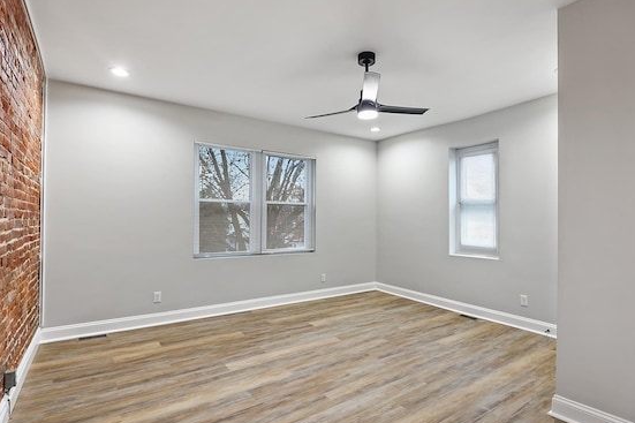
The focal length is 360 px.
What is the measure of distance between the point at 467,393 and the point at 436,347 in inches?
35.5

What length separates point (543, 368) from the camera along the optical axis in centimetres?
293

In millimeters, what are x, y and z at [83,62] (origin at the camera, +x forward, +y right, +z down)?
(3268, -2053, -1304)

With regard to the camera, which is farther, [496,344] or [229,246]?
[229,246]

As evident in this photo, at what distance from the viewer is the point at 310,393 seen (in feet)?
8.33

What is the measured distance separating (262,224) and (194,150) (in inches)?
50.9

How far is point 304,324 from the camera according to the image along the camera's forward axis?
4168 millimetres

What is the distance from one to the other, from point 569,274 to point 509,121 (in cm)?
263

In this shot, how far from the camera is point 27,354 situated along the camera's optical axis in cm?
290

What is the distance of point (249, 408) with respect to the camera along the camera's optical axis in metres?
2.35

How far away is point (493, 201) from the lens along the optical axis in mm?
4522

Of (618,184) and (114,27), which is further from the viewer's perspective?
(114,27)

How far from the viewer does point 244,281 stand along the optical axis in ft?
15.7

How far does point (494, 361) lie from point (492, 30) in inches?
106

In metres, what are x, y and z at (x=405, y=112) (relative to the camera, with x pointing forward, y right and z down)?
(3.13, 0.76, -0.86)

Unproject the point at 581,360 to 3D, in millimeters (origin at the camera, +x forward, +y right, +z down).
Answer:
(2112, 1606, 904)

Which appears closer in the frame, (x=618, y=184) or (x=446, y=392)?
(x=618, y=184)

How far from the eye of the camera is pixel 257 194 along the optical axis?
500 cm

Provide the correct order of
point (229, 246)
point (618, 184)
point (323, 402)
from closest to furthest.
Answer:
point (618, 184) → point (323, 402) → point (229, 246)

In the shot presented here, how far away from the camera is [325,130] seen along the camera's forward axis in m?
5.53

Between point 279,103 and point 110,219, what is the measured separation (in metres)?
2.28

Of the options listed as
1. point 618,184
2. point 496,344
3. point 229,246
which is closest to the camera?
point 618,184

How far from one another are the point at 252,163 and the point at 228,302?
1.89m
